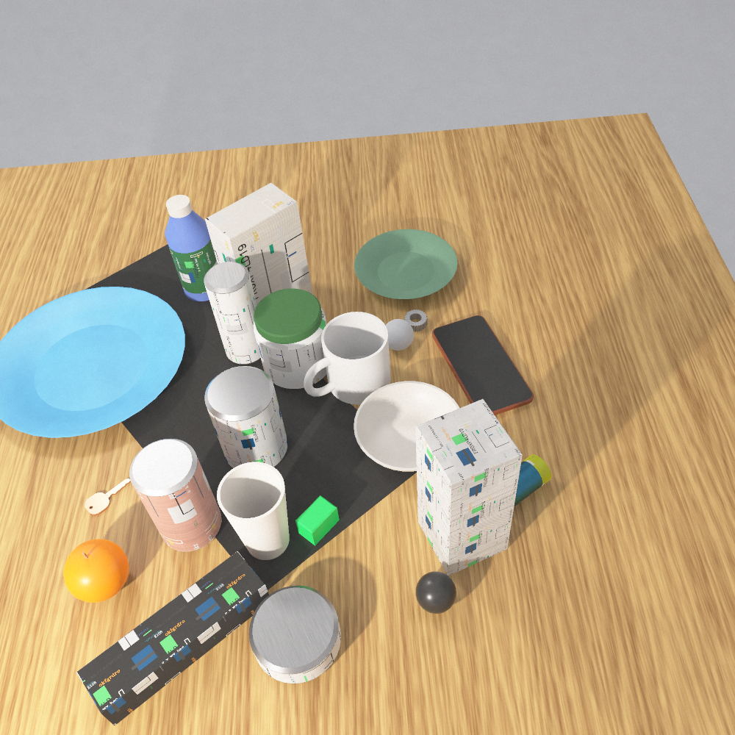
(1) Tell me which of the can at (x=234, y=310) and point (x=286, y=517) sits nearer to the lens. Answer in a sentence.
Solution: Weighing the can at (x=234, y=310) against point (x=286, y=517) for camera distance, the nearer is point (x=286, y=517).
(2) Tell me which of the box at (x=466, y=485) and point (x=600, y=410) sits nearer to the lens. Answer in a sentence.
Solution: Weighing the box at (x=466, y=485) against point (x=600, y=410) for camera distance, the nearer is the box at (x=466, y=485).
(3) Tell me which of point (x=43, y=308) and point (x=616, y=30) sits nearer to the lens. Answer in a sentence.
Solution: Weighing point (x=43, y=308) against point (x=616, y=30) for camera distance, the nearer is point (x=43, y=308).
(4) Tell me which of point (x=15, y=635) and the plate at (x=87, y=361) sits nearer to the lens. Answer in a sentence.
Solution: Weighing point (x=15, y=635) against the plate at (x=87, y=361) for camera distance, the nearer is point (x=15, y=635).
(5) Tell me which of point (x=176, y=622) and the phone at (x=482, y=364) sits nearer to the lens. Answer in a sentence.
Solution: Weighing point (x=176, y=622) against the phone at (x=482, y=364) for camera distance, the nearer is point (x=176, y=622).
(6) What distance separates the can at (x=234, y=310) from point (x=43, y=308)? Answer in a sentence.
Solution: The actual distance between the can at (x=234, y=310) and point (x=43, y=308) is close to 31.2 centimetres.
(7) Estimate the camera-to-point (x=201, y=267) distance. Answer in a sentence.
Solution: The camera is separated from point (x=201, y=267) by 102.0 centimetres.
